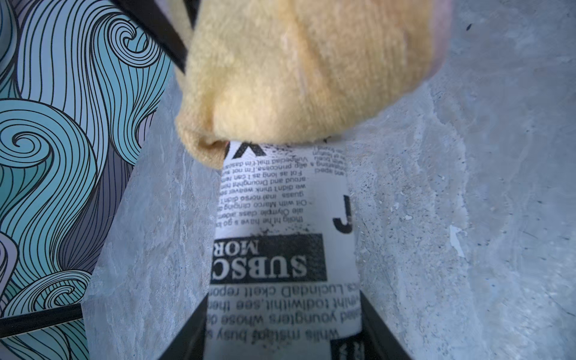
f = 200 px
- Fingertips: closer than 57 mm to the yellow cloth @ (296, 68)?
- No
